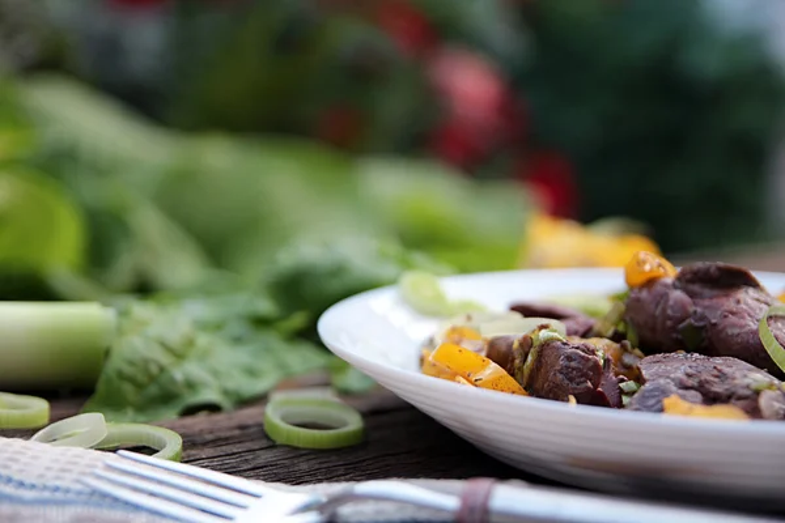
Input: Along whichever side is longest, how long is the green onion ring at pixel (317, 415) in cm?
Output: 3.2 centimetres
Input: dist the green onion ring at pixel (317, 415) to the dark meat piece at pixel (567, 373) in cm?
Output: 10.9 centimetres
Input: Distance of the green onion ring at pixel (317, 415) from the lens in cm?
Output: 45.2 centimetres
